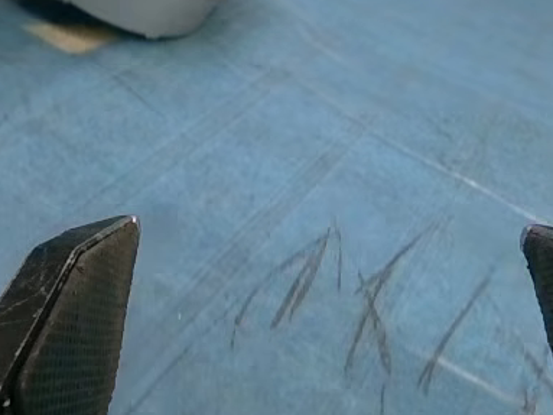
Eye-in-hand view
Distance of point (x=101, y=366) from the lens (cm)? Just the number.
8.2
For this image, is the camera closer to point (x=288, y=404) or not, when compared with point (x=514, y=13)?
Yes.
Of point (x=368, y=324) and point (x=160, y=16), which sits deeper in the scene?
point (x=160, y=16)
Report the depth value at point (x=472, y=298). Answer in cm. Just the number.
16.1
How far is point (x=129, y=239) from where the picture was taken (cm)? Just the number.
9.6
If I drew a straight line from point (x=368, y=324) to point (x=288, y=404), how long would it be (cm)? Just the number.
3.2
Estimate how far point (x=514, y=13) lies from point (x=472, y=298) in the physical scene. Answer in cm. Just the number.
22.6
